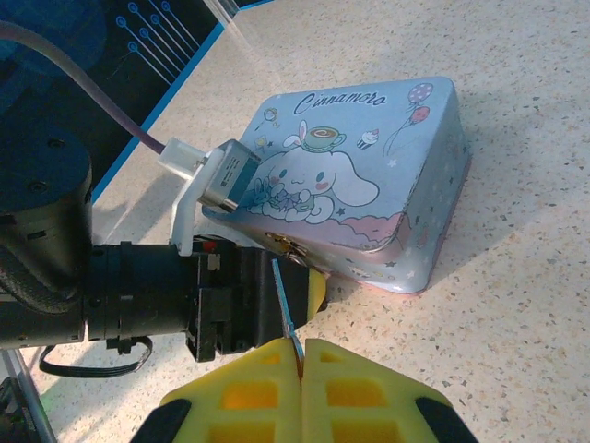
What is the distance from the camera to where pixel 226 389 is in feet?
0.227

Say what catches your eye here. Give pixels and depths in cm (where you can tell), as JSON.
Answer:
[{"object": "padlock", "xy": [291, 247], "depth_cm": 25.1}, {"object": "key", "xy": [284, 300]}]

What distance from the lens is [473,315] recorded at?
0.716ft

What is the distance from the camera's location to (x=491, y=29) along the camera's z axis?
332 mm

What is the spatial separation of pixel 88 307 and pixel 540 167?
0.960 ft

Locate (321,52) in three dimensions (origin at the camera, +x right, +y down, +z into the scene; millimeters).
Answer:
(33, -228, 474)

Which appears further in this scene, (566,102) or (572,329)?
(566,102)

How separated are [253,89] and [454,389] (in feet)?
1.489

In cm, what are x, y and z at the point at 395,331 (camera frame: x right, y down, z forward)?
(6.6, 7.0, 23.8)

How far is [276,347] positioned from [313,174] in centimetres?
17.4

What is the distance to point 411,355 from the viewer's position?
0.225 m

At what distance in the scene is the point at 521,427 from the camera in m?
0.180

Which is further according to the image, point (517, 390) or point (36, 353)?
point (36, 353)

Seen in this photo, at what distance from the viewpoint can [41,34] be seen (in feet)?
1.909

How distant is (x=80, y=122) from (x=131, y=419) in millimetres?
545

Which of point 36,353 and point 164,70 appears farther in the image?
point 164,70

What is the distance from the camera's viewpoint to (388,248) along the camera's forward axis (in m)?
0.189

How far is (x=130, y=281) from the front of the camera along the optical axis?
200 mm
